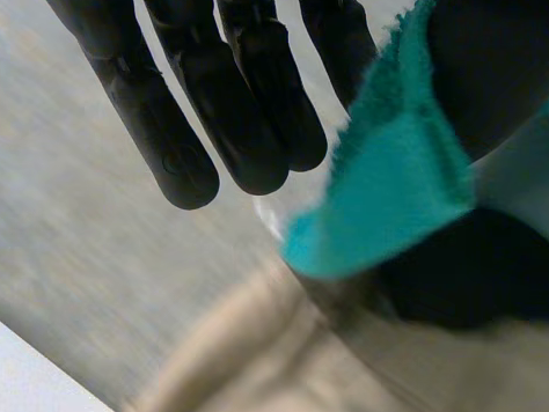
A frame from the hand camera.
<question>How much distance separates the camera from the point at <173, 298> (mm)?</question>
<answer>roughly 606 mm</answer>
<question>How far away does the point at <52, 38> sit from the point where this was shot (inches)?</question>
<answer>roughly 22.0 in</answer>
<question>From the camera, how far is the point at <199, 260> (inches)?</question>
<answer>roughly 23.8 in</answer>
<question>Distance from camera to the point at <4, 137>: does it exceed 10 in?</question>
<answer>yes</answer>
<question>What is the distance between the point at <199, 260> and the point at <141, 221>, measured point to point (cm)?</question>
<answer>roughly 8.9 cm</answer>
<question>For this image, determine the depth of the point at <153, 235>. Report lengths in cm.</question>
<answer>roughly 59.5 cm</answer>
